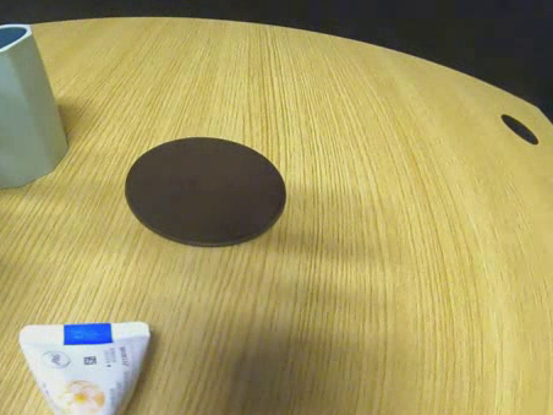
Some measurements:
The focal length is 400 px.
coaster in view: 1
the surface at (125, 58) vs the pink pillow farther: No pink pillow in view
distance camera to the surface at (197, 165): 23.8 cm
